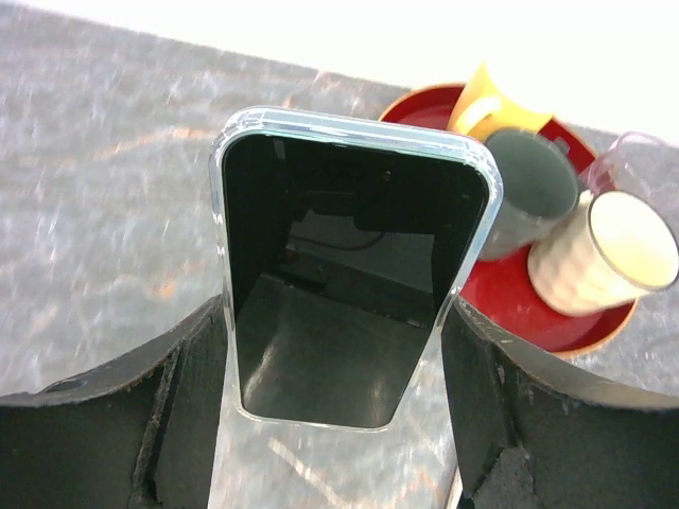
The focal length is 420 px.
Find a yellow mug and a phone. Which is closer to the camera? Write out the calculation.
Yellow mug: at (484, 110), depth ≈ 33.8 cm
Phone: at (354, 222), depth ≈ 11.5 cm
Compare the depths: 11.5 < 33.8
Answer: phone
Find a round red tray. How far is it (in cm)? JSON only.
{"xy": [499, 286], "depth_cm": 38.2}
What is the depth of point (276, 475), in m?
0.28
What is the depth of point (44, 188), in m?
0.32
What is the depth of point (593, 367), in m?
0.38
